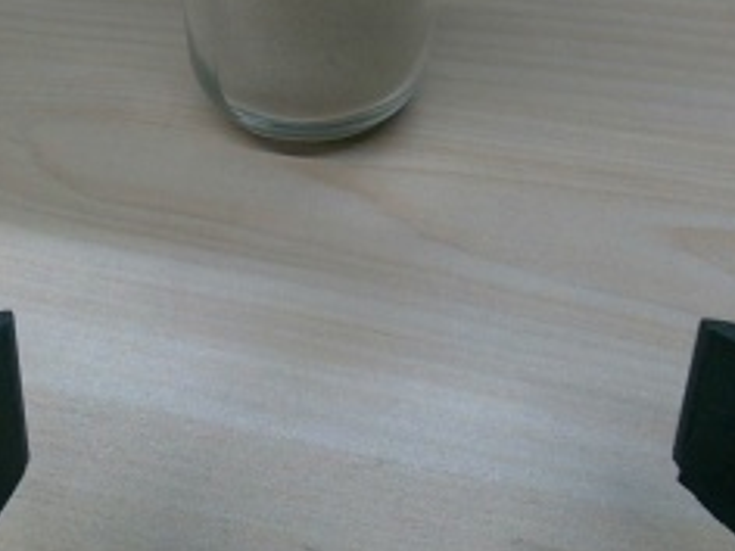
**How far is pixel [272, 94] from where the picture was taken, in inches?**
Approximately 8.1 in.

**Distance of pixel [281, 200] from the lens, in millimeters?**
That's 208 mm.

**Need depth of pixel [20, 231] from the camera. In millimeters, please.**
I'd say 192 mm.

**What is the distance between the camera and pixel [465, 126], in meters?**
About 0.232 m.

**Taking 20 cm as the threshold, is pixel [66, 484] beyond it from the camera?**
No

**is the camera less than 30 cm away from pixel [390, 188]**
Yes

